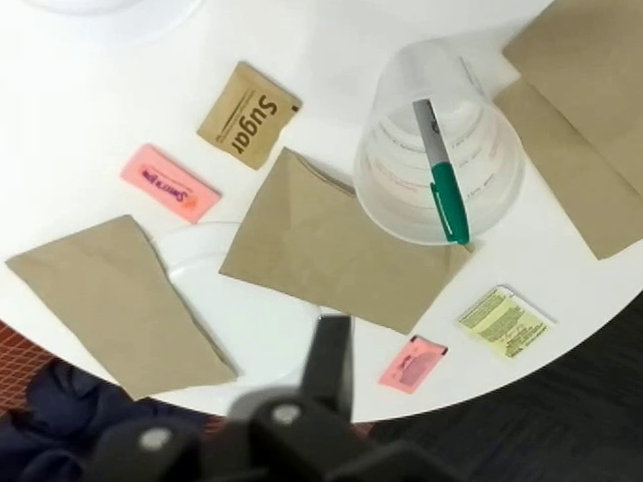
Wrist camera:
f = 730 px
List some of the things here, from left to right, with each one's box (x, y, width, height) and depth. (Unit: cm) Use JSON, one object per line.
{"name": "brown paper napkin", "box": [7, 217, 228, 182], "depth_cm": 55.6}
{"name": "pink sweetener packet", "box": [121, 145, 100, 78], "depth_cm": 50.4}
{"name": "white plastic lid", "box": [155, 223, 165, 161], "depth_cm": 58.9}
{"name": "brown sugar packet", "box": [198, 62, 104, 107], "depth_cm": 48.3}
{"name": "brown paper napkin", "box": [221, 149, 248, 184], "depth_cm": 53.9}
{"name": "clear plastic cup", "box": [353, 41, 172, 204], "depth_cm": 45.0}
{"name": "pink sweetener packet", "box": [378, 336, 70, 58], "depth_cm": 62.6}
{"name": "green marker", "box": [413, 99, 57, 145], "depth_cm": 41.9}
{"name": "yellow sweetener packet", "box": [458, 286, 94, 73], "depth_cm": 60.6}

